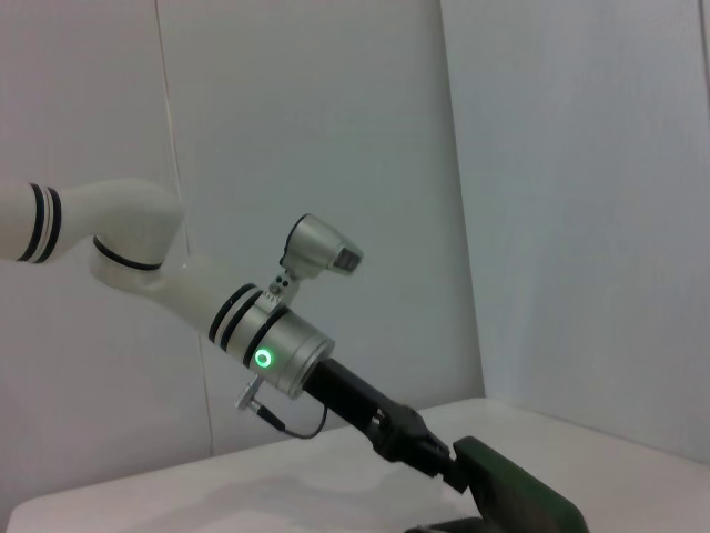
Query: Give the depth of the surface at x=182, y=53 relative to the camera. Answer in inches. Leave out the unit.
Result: 31.0
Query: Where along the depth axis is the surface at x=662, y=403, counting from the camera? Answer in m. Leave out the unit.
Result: 0.671
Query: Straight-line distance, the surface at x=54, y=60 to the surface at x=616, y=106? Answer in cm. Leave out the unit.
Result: 59.0
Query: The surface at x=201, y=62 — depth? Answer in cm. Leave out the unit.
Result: 79.8
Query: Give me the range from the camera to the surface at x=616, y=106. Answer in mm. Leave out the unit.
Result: 667
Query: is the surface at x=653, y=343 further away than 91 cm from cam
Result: No
